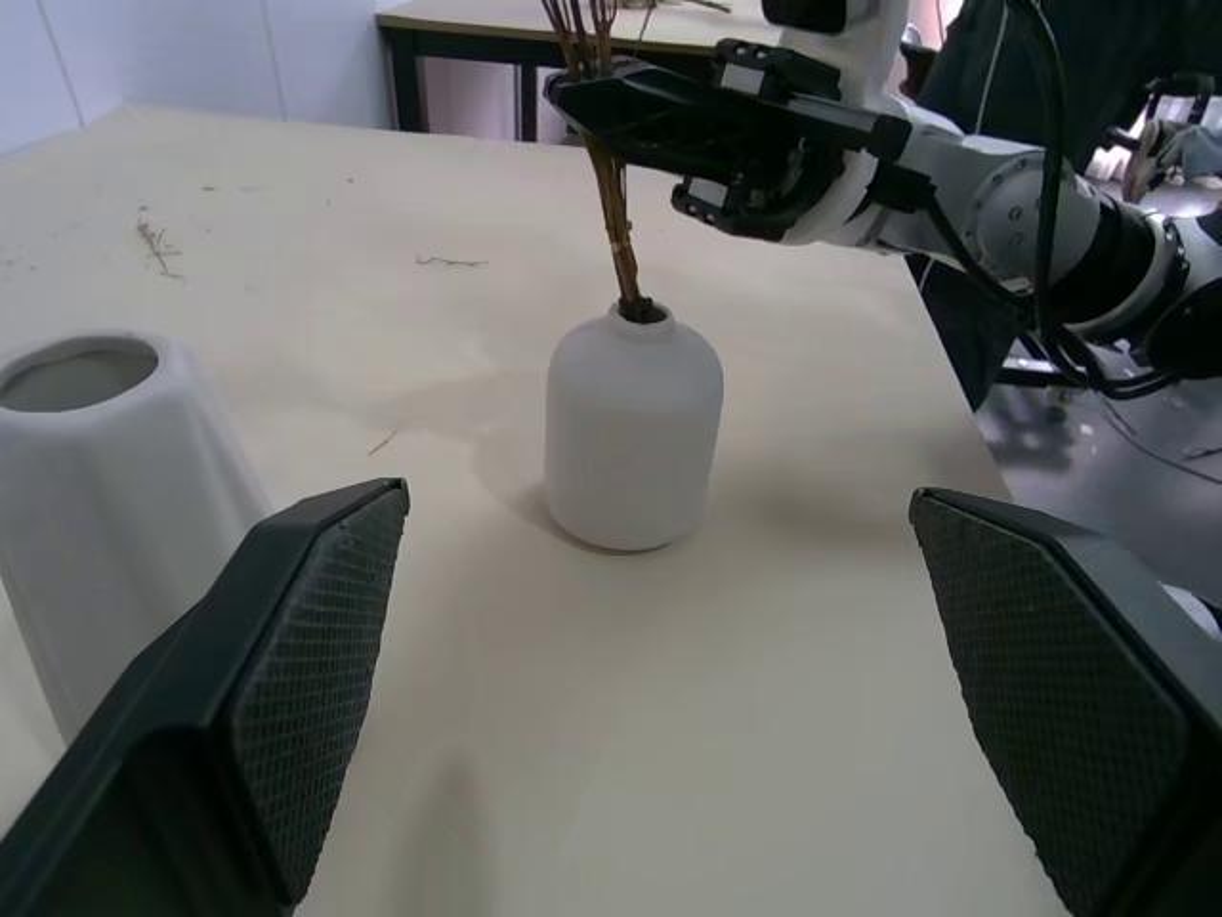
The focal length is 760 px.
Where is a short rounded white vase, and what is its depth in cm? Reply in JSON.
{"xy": [634, 390], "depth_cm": 27.5}
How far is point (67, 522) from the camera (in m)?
0.153
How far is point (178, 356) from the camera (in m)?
0.157
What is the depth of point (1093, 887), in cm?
6.4
